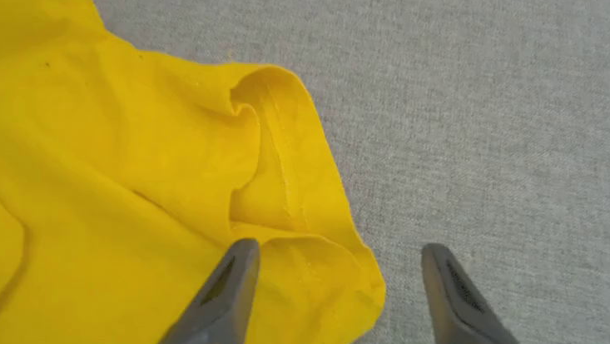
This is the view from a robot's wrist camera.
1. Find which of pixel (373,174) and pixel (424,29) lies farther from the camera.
Pixel (424,29).
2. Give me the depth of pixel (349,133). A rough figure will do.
14 centimeters.
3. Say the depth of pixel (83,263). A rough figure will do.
12 centimeters.
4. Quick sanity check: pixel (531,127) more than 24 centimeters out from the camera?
No.
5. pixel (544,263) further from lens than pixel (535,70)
No.
